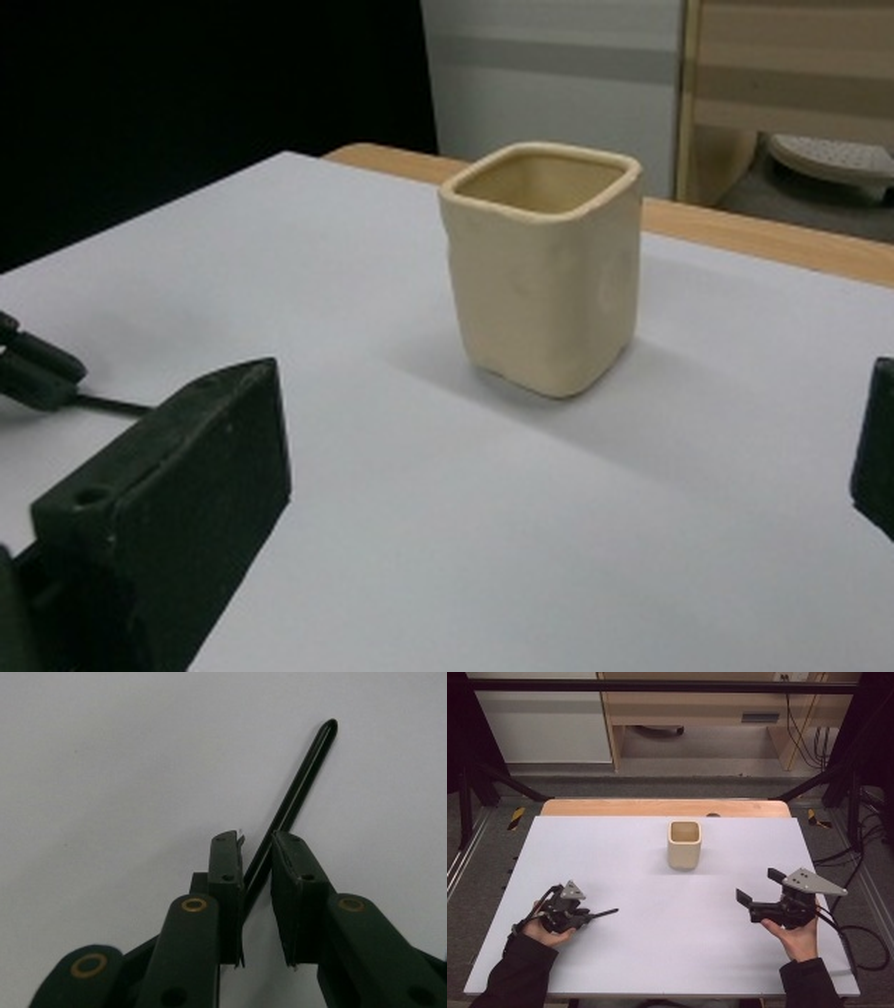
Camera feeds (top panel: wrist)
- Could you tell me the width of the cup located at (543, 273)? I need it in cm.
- 9.6 cm
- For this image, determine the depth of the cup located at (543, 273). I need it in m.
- 0.273 m
